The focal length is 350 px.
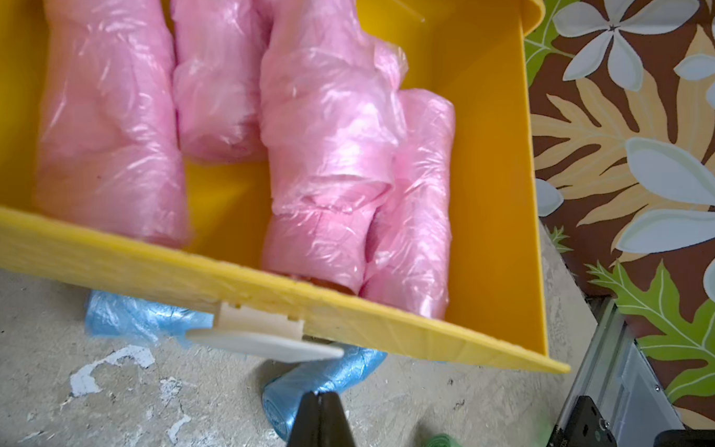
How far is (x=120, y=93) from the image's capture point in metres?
0.09

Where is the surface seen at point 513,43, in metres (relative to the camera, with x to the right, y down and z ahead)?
(0.071, -0.079, 0.170)

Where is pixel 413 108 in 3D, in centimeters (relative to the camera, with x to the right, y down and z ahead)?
(2.4, -4.8, 15.8)

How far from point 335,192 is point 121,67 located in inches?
2.83

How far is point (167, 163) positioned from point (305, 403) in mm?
72

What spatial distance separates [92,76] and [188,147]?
3.1cm

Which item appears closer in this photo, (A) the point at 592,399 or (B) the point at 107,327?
(B) the point at 107,327

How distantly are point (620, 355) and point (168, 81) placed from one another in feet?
2.30

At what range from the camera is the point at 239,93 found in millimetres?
111

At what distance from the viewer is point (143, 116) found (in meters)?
0.10

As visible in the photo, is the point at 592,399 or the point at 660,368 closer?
the point at 592,399

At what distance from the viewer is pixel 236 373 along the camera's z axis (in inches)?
9.84

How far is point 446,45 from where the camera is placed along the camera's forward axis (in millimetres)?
201

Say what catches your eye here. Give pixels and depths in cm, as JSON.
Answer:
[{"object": "blue roll", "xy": [323, 378], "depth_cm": 25.1}]

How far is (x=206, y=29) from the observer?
110mm

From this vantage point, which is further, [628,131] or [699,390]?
[699,390]

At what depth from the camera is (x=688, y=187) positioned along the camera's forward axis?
513 millimetres

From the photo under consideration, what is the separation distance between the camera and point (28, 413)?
0.18 m
